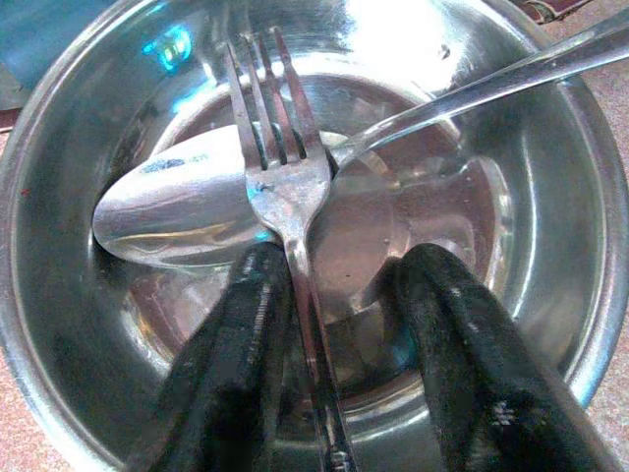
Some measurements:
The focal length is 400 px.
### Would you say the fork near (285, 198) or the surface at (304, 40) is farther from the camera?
Of the fork near (285, 198) and the surface at (304, 40), the camera is farther from the surface at (304, 40).

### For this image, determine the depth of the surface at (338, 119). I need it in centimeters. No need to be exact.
The z-distance from the camera to the surface at (338, 119) is 13 centimeters.

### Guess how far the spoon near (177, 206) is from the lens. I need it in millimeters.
The estimated depth of the spoon near (177, 206) from the camera is 118 millimeters.

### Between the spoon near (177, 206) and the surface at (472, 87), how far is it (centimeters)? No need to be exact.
As the crow flies, the surface at (472, 87) to the spoon near (177, 206) is 9 centimeters.

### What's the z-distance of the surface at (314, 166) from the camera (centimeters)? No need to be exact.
In this image, the depth of the surface at (314, 166) is roughly 11 centimeters.

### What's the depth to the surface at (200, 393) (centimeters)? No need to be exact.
From the viewpoint of this photo, the surface at (200, 393) is 6 centimeters away.

